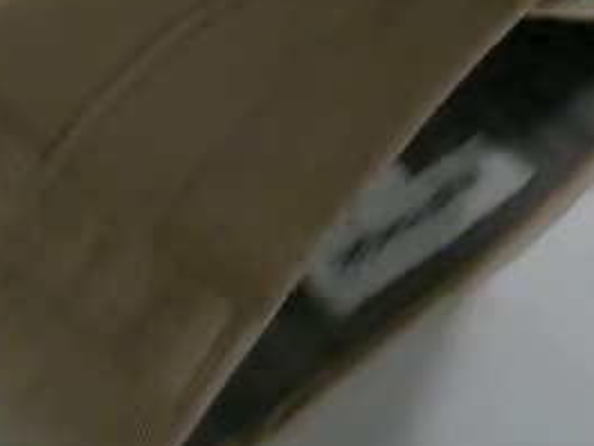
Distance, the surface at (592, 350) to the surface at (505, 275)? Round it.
approximately 2 cm

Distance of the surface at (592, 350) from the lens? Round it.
approximately 20 cm

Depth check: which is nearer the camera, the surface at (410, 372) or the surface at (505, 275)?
the surface at (410, 372)

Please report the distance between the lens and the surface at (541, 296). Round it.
approximately 20 cm

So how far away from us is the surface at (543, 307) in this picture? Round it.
approximately 20 cm

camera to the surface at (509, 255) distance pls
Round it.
approximately 20 cm

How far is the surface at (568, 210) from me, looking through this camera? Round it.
approximately 23 cm

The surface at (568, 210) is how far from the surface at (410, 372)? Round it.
approximately 8 cm

